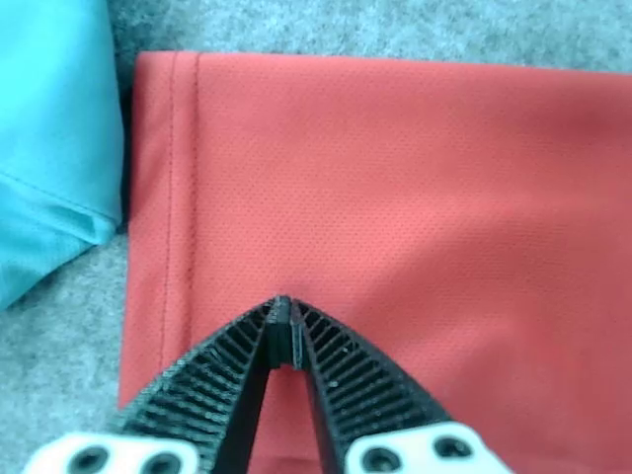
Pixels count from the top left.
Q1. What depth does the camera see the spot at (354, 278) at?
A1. The spot at (354, 278) sits about 12.7 cm away.

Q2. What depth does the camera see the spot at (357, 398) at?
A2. The spot at (357, 398) sits about 8.4 cm away.

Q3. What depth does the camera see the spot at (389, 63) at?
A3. The spot at (389, 63) sits about 13.0 cm away.

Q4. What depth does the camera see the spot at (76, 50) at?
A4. The spot at (76, 50) sits about 10.5 cm away.

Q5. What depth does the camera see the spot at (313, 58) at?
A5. The spot at (313, 58) sits about 13.0 cm away.

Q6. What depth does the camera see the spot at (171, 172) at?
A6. The spot at (171, 172) sits about 12.8 cm away.

